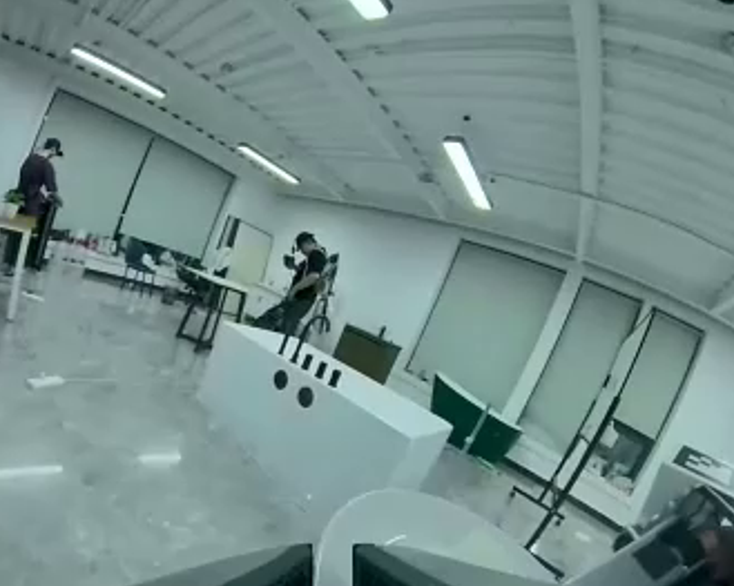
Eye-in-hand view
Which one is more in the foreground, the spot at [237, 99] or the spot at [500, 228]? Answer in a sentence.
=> The spot at [237, 99] is in front.
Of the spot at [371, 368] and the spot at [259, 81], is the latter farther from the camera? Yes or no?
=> No.
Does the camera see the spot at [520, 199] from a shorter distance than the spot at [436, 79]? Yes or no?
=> No.
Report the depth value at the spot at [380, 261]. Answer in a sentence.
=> I'd say 919 cm.
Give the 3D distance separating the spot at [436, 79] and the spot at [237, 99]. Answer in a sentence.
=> I get 447 cm.
